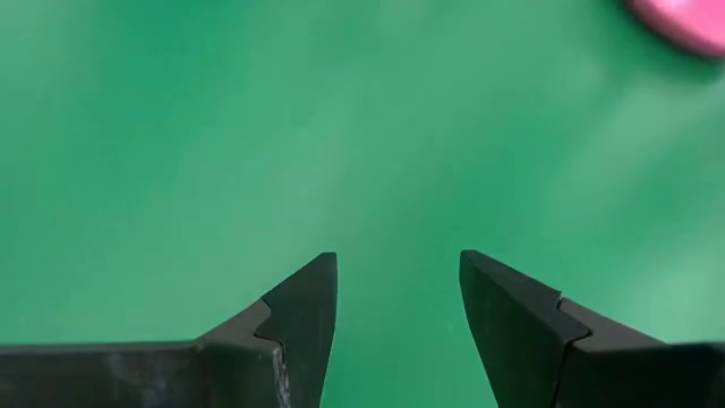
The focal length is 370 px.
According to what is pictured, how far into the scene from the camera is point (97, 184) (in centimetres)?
19.2

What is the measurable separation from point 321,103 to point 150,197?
12.1cm

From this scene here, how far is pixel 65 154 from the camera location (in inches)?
7.61

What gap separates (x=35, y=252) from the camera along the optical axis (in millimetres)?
173

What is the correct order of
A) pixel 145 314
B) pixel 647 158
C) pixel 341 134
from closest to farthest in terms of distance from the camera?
1. pixel 145 314
2. pixel 341 134
3. pixel 647 158

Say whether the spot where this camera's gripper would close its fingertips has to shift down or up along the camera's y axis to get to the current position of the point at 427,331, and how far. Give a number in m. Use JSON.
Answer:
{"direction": "down", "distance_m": 0.051}

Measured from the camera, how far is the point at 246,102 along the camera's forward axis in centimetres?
23.5

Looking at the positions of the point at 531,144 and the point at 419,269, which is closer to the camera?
the point at 419,269

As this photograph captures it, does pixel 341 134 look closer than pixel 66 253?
No

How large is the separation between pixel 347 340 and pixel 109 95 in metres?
0.196

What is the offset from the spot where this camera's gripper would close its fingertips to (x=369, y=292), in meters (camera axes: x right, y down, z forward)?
(-0.008, 0.029, 0.099)

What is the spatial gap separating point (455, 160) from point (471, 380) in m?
0.143

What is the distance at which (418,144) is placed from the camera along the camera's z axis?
0.259m

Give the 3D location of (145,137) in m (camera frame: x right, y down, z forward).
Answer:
(-0.126, -0.040, 0.209)

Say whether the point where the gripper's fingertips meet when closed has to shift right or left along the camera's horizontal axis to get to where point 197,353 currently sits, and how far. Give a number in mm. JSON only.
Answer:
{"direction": "left", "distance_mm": 26}

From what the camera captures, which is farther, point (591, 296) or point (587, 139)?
point (587, 139)

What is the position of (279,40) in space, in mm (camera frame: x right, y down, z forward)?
(-62, -120, 262)

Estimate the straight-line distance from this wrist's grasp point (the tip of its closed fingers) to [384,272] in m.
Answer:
0.108

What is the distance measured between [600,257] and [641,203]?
7.6cm

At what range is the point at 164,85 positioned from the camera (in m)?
0.225

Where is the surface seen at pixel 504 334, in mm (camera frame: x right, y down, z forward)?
(29, 26, 76)

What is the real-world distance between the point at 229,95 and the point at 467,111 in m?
0.173

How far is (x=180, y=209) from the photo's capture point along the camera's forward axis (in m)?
0.199

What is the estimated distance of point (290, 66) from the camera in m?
0.256

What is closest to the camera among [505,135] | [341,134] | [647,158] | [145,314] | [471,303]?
[471,303]

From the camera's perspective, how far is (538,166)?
0.925 ft

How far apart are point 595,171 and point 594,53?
0.145 m
